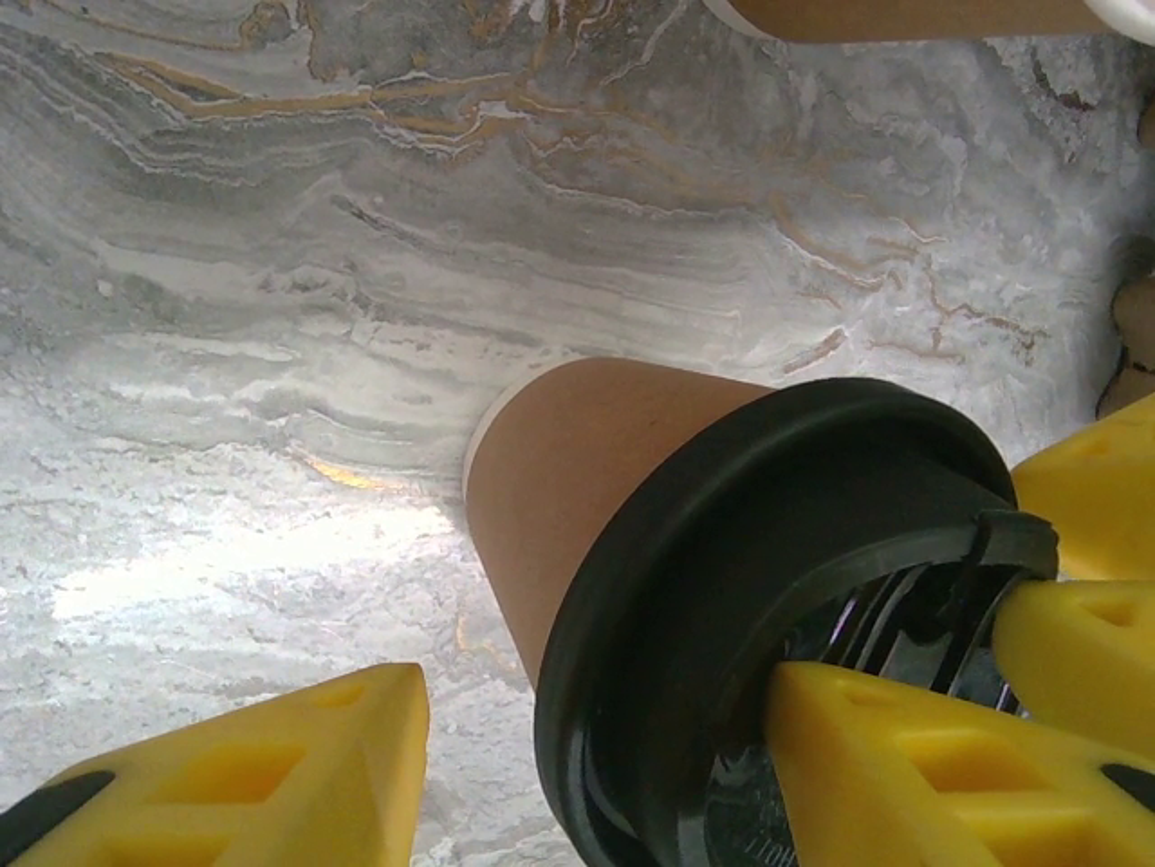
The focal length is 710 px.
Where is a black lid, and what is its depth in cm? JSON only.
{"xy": [832, 488], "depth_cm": 9.2}
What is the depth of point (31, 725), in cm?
14.8
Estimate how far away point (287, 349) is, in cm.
14.7
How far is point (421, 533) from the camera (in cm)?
17.4
